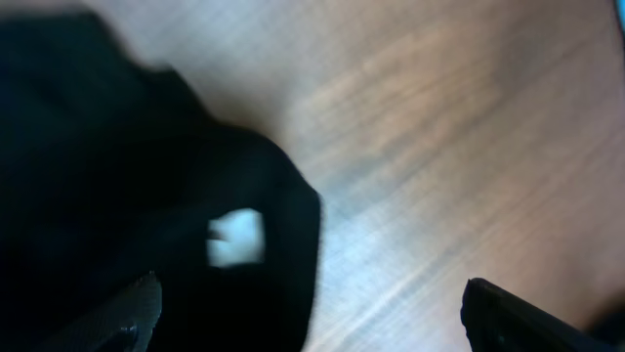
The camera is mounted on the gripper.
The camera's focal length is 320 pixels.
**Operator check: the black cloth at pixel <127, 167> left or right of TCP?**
left

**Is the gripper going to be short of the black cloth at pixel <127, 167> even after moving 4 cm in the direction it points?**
Yes.

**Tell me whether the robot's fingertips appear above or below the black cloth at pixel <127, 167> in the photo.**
Below.

